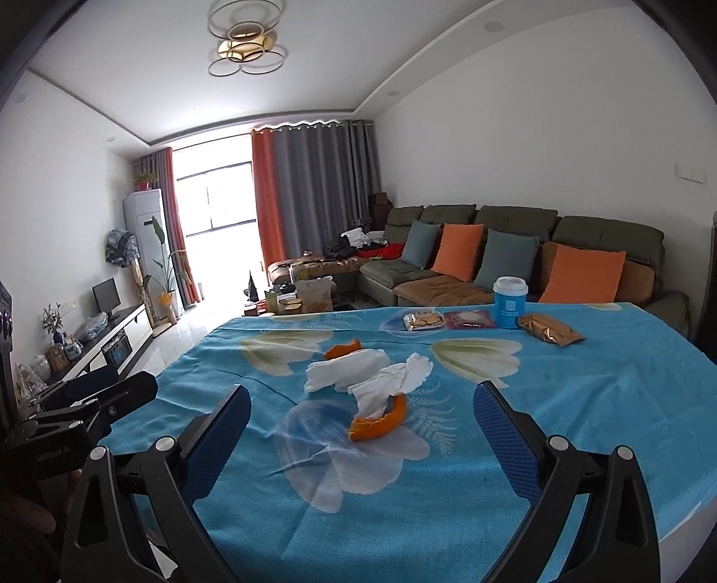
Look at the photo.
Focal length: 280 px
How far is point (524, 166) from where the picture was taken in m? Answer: Around 1.59 m
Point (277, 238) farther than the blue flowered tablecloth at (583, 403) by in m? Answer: Around 3.54 m
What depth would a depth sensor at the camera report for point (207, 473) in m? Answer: Around 0.06 m
